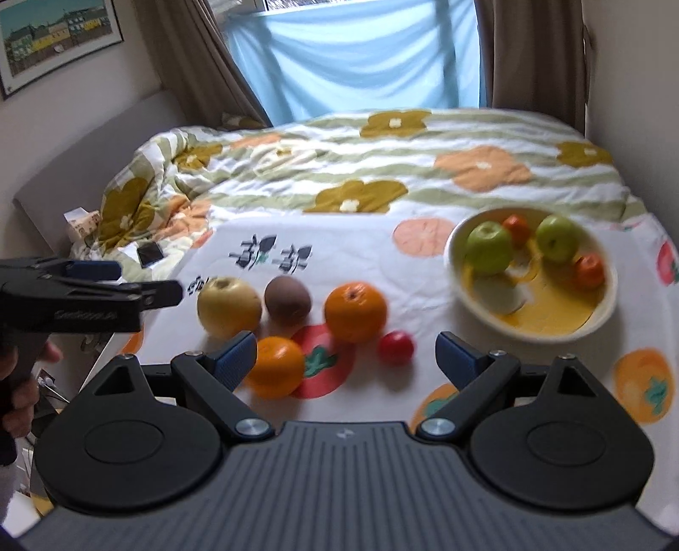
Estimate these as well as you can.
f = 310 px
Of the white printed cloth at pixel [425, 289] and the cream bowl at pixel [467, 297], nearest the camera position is the cream bowl.
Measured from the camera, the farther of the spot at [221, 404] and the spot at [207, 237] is the spot at [207, 237].
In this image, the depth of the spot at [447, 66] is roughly 129.1 cm.
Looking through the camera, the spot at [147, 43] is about 119.9 cm away.
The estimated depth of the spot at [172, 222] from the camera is 96.5 cm.
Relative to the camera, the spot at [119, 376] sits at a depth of 7.0 cm.
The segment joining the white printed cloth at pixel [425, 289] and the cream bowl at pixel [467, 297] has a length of 6.6 cm.
